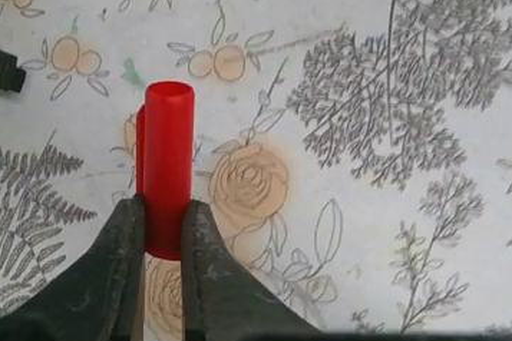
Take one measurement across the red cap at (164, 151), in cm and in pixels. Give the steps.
Actual span ≈ 3.9 cm
Endpoints: (164, 82), (164, 260)
Apparent span = 260 − 82 = 178 px
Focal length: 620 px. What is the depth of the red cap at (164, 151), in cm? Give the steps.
Depth = focal length × actual span / apparent span = 620 × 3.9 / 178 = 13.6 cm
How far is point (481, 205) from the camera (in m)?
0.194
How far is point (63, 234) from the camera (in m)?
0.220
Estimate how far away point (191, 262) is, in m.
0.103
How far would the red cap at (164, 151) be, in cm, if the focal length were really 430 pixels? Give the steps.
Depth = focal length × actual span / apparent span = 430 × 3.9 / 178 = 9.4 cm
